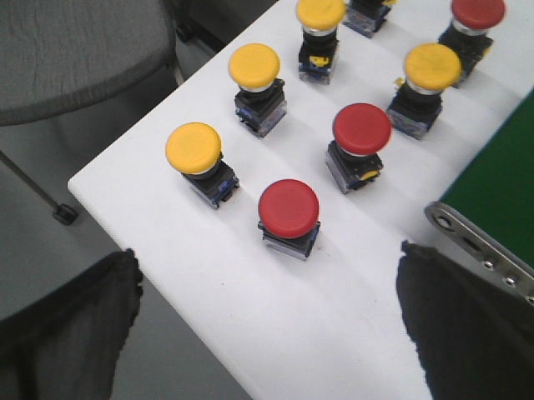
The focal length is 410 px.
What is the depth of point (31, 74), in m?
0.778
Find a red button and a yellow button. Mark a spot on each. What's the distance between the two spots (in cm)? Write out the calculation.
Red button: pixel (288, 207), depth ≈ 25.3 cm
Yellow button: pixel (193, 146), depth ≈ 27.4 cm
Gap across the image ≈ 7.4 cm
Depth gap = 27.4 - 25.3 = 2.1 cm
Total distance = sqrt(gap across the image^2 + depth gap^2) = sqrt(7.4^2 + 2.1^2) = 7.7 cm
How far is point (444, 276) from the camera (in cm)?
9.2
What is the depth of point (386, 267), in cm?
30.7
